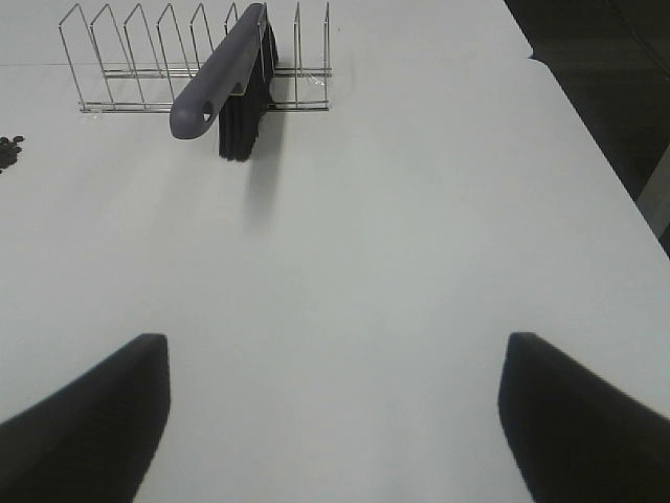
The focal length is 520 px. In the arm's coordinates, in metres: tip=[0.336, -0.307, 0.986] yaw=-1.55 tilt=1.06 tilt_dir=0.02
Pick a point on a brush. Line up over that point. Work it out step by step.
Brush: at (228, 89)
Going straight down, the gripper lands: below the image
Offset right in the image ~ -0.081 m
Offset up in the image ~ 0.309 m
Image right, in the arm's axes = (cos(yaw), sin(yaw)) = (cos(-1.55), sin(-1.55)) = (0.021, -1.000)
Image up, in the arm's axes = (-sin(yaw), cos(yaw)) = (1.000, 0.021)
Move = offset right * image right + offset up * image up = -0.081 * (0.021, -1.000) + 0.309 * (1.000, 0.021) = (0.307, 0.087) m
Target = tip + move = (0.336, -0.307) + (0.307, 0.087) = (0.643, -0.220) m
Distance to move = sqrt(0.307**2 + 0.087**2) = 0.319 m
Lined up already (within 0.02 m)? 0.319 >= 0.02, so no
